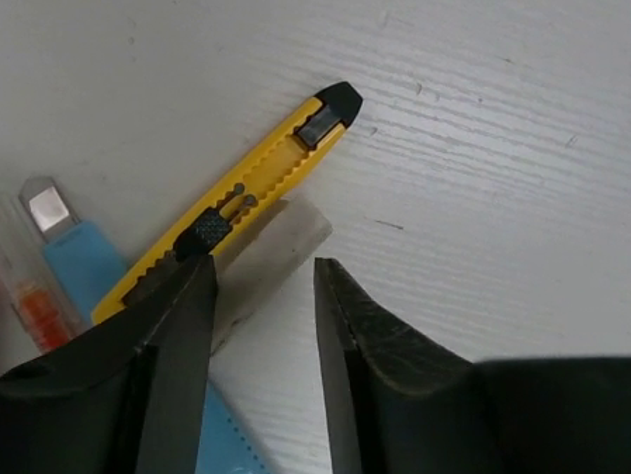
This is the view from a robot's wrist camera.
How far ahead along the tool axis is the yellow cutter @ 278,163 from the TCP?
(a) 1.8 cm
(b) 1.1 cm
(c) 3.1 cm
(d) 5.2 cm

c

teleop check: sideways distance from claw to the yellow cutter @ 278,163?

right 0.4 cm

